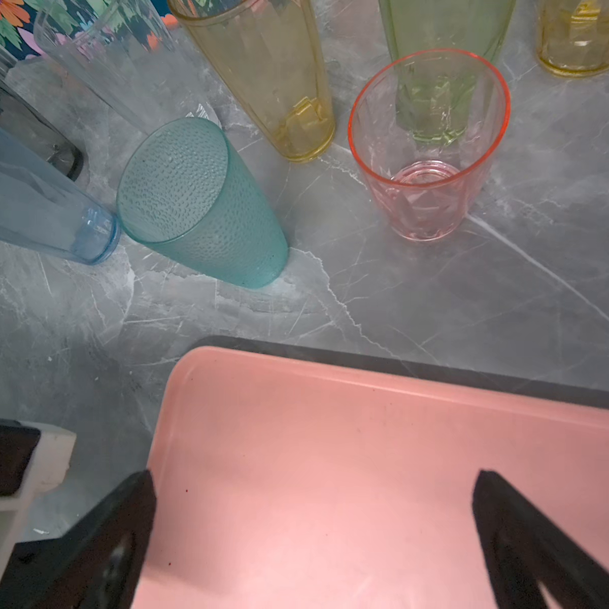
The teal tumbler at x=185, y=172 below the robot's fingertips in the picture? No.
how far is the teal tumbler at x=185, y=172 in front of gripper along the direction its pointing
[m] 0.15 meters.
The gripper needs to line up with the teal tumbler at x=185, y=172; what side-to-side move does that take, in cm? 7 centimeters to the left.
